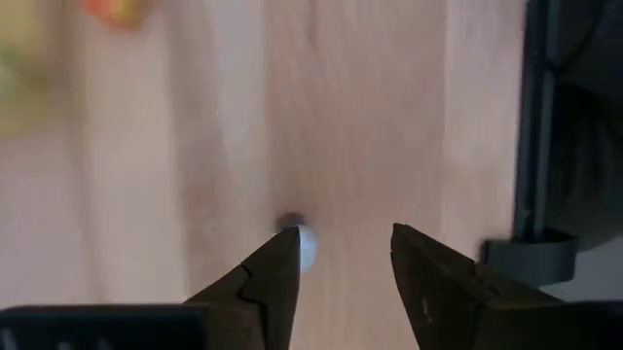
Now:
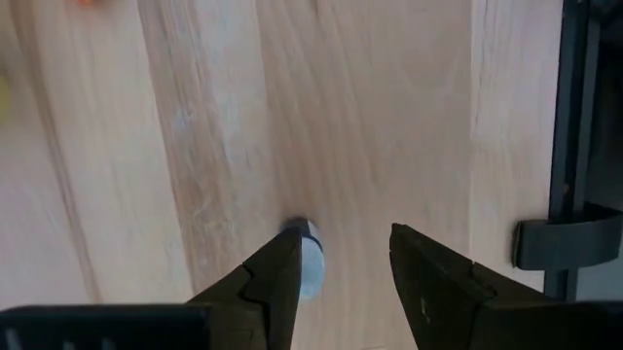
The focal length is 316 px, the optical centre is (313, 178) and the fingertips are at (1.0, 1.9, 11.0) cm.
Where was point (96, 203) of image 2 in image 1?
[108, 203]
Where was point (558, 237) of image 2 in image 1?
[520, 256]
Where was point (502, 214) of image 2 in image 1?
[471, 231]
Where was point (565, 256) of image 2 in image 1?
[525, 274]
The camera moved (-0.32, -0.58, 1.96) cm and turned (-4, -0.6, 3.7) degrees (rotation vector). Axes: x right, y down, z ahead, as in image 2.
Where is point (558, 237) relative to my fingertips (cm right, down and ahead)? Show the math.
Match in image 1: (520, 256)
Lens distortion: small
With the camera's turn undone = (520, 256) rotated by (4, 0.6, -3.7) degrees = (526, 220)
Shift in x = 526 - 558 = -32 px
Pixels from centre = 526 - 313 = 213 px
Depth = (focal length * move right - pixels from centre * move ahead) / shift = (316 * (-0.32) - 213 * 1.96) / (-32) = (-101.12 - 417.48) / (-32) = -518.6 / (-32) = 16.2 cm
Right of the camera ~ 12.7 cm
Down from the camera ~ 3.1 cm
From the fingertips = (right, down, depth) - fingertips = (12.7, 3.1, 16.2) - (1.0, 1.9, 11.0) = (11.7, 1.2, 5.2) cm
Would closing now pinch that exact spot? no
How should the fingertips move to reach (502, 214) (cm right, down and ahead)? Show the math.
Match in image 1: (471, 231)
Lens distortion: small
With the camera's turn undone = (471, 231) rotated by (4, 0.6, -3.7) degrees = (476, 198)
Shift in x = 476 - 502 = -26 px
Pixels from centre = 476 - 313 = 163 px
Depth = (focal length * move right - pixels from centre * move ahead) / shift = (316 * (-0.32) - 163 * 1.96) / (-26) = (-101.12 - 319.48) / (-26) = -420.6 / (-26) = 16.2 cm
Right of the camera = (x - centre x) * depth / focal length = (502 - 313) * 16.2 / 316 = 9.7 cm
Down from the camera = (y - centre y) * depth / focal length = (214 - 178) * 16.2 / 316 = 1.8 cm
From the fingertips = (right, down, depth) - fingertips = (9.7, 1.8, 16.2) - (1.0, 1.9, 11.0) = (8.7, -0.1, 5.2) cm
Would closing now pinch that exact spot? no
